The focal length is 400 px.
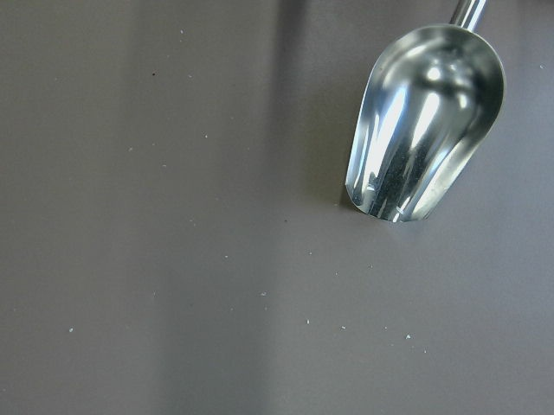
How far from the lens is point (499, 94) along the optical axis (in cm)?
28.5

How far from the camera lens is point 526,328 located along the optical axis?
1.028 ft

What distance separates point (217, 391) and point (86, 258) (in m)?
0.154

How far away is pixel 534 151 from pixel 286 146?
198 mm

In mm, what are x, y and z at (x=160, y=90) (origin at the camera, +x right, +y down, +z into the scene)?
(-98, -97, 335)

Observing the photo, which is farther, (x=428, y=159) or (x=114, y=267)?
(x=114, y=267)

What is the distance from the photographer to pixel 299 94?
329mm

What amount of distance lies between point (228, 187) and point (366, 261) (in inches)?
5.01

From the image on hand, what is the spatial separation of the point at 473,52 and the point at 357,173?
0.376 feet

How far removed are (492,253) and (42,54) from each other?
1.340 feet

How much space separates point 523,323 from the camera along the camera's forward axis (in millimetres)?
314

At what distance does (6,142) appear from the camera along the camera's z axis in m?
0.339

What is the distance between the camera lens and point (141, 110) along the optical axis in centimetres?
33.5

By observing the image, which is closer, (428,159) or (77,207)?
(428,159)

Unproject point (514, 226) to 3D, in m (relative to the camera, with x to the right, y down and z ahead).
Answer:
(0.189, 0.017, 0.317)

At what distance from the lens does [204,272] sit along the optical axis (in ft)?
1.076

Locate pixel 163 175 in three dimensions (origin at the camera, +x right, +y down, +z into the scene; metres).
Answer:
(-0.095, -0.025, 0.332)

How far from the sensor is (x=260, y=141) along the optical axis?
1.080ft

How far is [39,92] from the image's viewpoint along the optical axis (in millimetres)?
339

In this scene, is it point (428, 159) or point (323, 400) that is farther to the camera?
point (323, 400)

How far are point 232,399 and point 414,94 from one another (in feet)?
0.908
